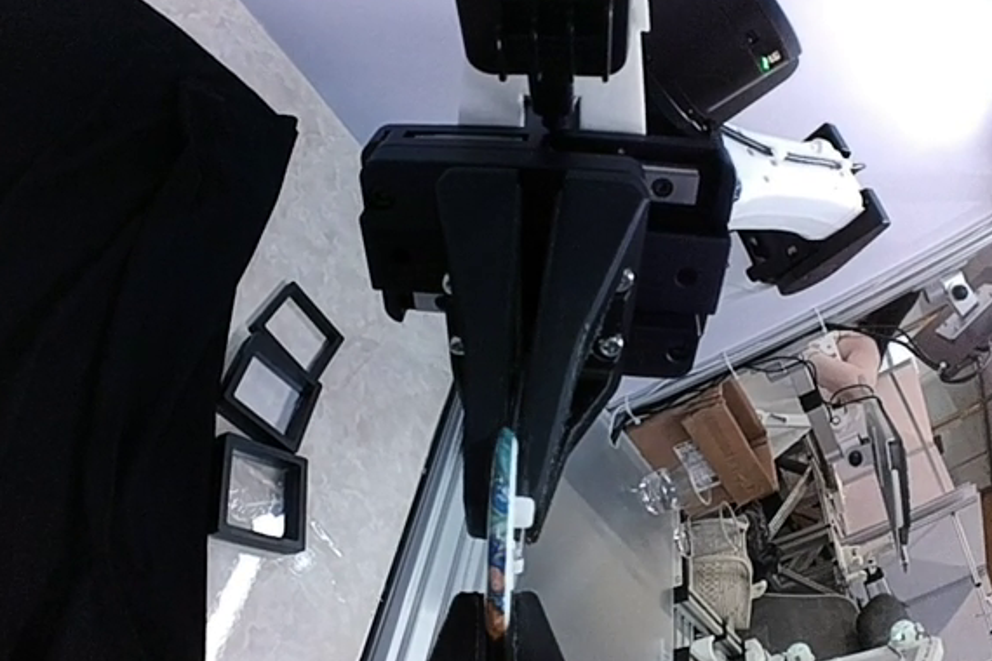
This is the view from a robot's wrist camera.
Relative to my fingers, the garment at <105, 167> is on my left.
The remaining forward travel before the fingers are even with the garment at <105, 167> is 0.327 m.
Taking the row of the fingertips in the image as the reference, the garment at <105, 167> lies above it.
